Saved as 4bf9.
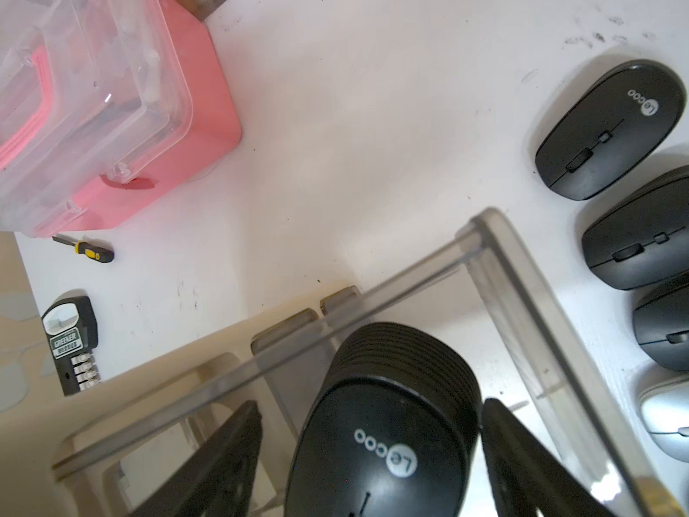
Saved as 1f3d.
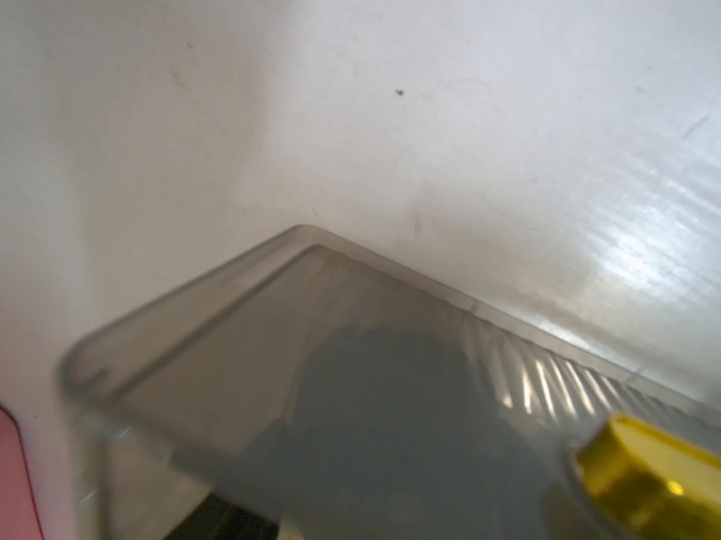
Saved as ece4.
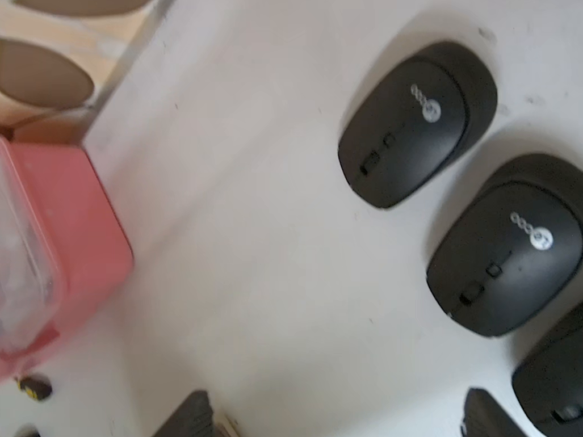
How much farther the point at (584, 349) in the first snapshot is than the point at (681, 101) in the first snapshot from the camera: 4.9 cm.
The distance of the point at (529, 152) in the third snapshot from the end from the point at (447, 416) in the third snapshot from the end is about 22.0 cm.
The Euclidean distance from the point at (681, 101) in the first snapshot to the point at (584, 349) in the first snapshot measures 17.2 cm.
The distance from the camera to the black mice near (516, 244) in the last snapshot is 17.1 cm.
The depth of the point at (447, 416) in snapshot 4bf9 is 8.7 cm.
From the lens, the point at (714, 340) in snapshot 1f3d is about 7.9 cm away.
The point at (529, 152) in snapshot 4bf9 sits 22.3 cm from the camera.
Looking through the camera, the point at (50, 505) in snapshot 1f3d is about 24.5 cm away.
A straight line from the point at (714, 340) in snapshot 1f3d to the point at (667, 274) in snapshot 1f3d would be 2.5 cm long.
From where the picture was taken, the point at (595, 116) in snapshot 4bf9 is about 18.5 cm away.
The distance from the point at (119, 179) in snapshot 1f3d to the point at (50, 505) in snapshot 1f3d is 27.3 cm.
